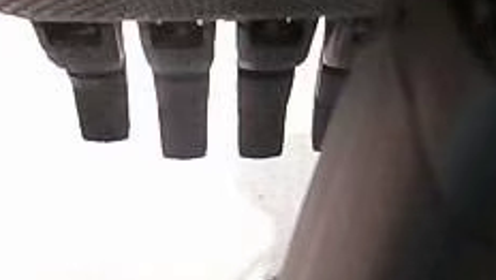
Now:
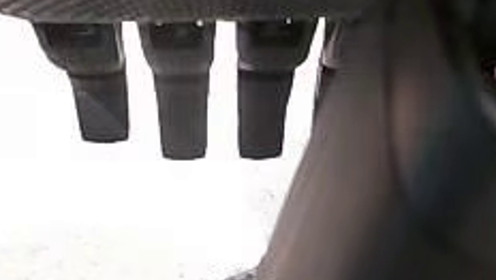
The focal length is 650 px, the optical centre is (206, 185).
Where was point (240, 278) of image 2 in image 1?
out of view
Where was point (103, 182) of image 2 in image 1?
[77, 250]
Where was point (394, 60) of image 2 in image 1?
on the gripper
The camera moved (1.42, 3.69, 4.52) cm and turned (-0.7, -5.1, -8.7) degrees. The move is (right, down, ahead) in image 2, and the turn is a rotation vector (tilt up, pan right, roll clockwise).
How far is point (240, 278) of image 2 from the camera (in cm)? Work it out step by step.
Same point in image 1: out of view, so can't triangulate
Depth ≈ 47.7 cm
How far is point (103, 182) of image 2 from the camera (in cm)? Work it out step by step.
Same point in image 1: (77, 250)
Lens distortion: small
With the camera's turn undone = (77, 250) rotated by (0.7, 5.1, 8.7) degrees = (129, 226)
Shift in y = 226 − 182 = 44 px
Pixels from centre = 226 − 185 = 41 px
Depth = (focal length × move down − pixels from centre × move ahead) / shift = (650 × 3.69 − 41 × 4.52) / 44 = (2398.5 − 185.32) / 44 = 2213.18 / 44 = 50.3 cm
